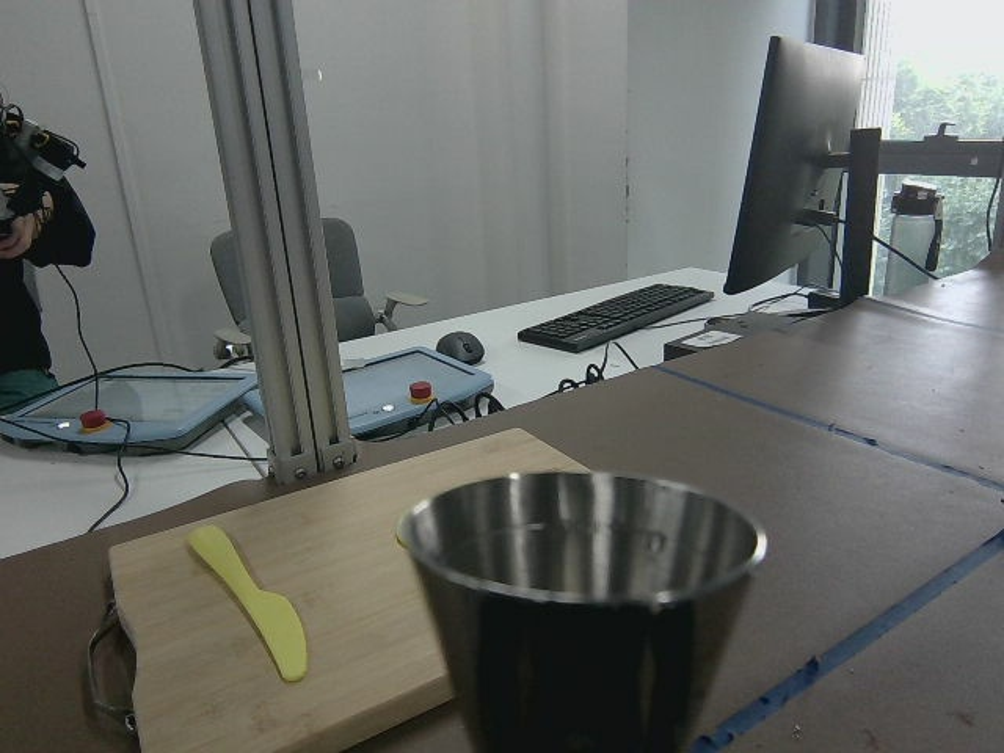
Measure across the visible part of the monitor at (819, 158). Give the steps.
True span: about 30.9 cm
Opposite edges: (800, 261), (840, 50)
Apparent span = sqrt((840 - 800)^2 + (261 - 50)^2) = 215 px
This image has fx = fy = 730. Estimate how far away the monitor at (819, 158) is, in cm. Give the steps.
Distance = focal length * true span / apparent span = 730 * 30.9 / 215 = 104.9 cm
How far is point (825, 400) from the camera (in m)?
0.707
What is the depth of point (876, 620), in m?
0.408
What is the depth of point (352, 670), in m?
0.367
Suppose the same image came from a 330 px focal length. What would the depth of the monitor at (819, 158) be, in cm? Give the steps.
Distance = focal length * true span / apparent span = 330 * 30.9 / 215 = 47.4 cm
